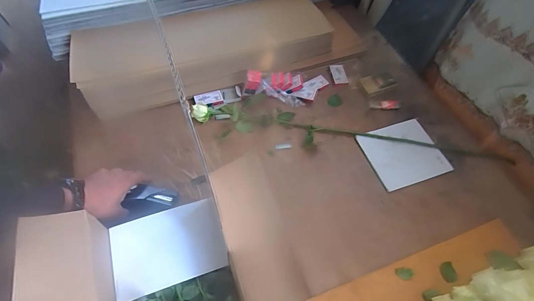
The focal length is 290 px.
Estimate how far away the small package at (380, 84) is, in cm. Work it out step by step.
Opposite edges: (362, 87), (393, 77)
Real size ≈ 8.8 cm
Size in the image = √((393 − 362)² + (87 − 77)²) = 33 px
Distance = focal length × real size / size in the image = 290 × 8.8 / 33 = 77.3 cm
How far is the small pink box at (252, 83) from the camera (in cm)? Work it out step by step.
Opposite edges: (255, 70), (250, 94)
Real size ≈ 6.4 cm
Size in the image = √((255 − 250)² + (94 − 70)²) = 25 px
Distance = focal length × real size / size in the image = 290 × 6.4 / 25 = 74.2 cm
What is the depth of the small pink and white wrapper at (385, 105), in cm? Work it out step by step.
Opposite edges: (369, 105), (401, 105)
Real size ≈ 8.4 cm
Size in the image = 401 − 369 = 32 px
Distance = focal length × real size / size in the image = 290 × 8.4 / 32 = 76.1 cm
